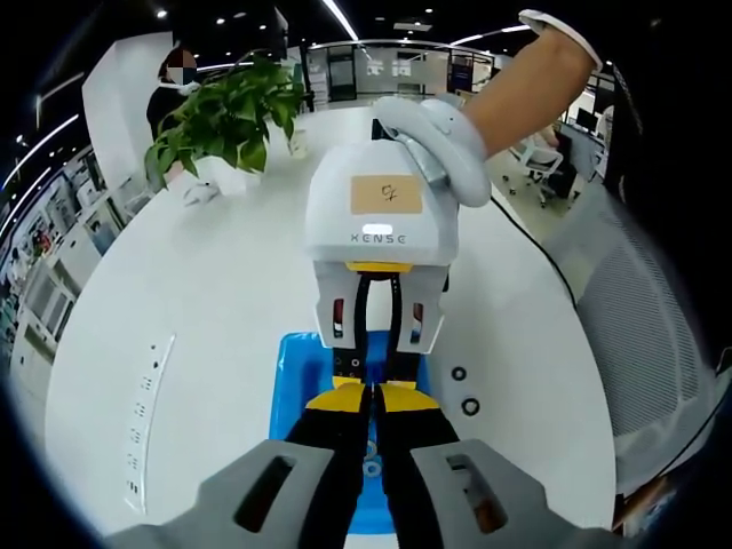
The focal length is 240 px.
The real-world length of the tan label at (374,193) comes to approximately 1.0 inches.
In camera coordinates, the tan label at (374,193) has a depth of 3.3 inches.
